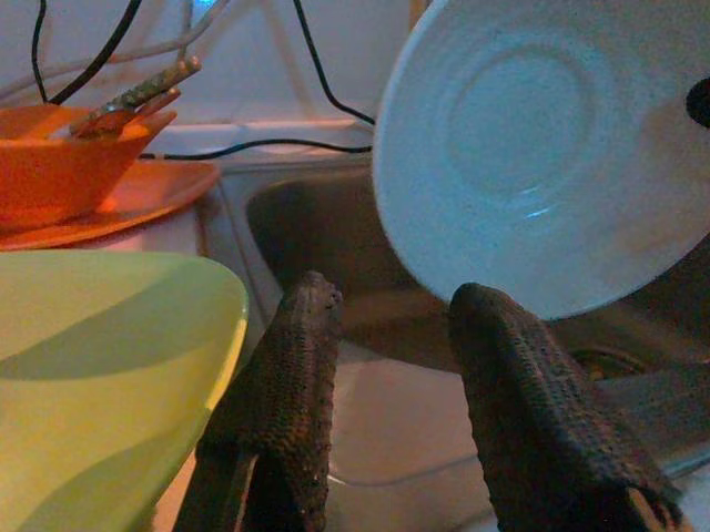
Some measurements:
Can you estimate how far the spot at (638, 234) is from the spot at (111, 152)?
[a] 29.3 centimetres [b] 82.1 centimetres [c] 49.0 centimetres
a
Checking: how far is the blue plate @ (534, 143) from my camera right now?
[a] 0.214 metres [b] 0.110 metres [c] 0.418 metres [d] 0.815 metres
a
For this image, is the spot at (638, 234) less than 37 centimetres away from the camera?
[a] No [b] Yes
b
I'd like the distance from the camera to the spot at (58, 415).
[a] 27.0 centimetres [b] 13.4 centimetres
b
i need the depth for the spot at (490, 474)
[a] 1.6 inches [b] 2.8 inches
b
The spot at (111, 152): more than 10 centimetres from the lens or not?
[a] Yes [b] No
a
